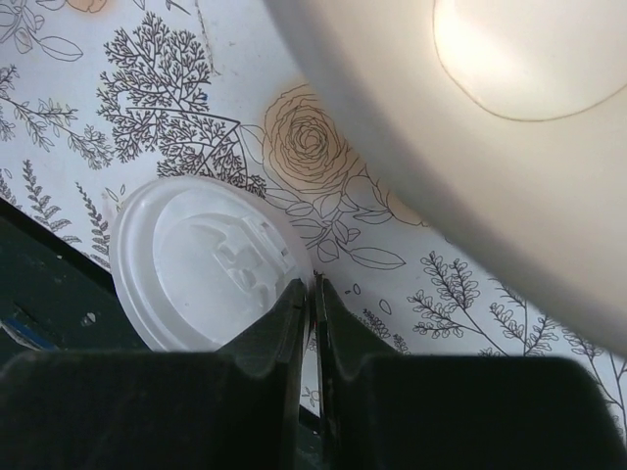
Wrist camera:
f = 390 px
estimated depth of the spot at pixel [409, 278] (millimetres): 145
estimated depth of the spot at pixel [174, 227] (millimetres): 161
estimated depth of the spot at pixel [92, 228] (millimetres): 179
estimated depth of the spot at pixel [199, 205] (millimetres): 154
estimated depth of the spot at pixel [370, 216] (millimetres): 141
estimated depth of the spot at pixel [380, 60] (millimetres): 118
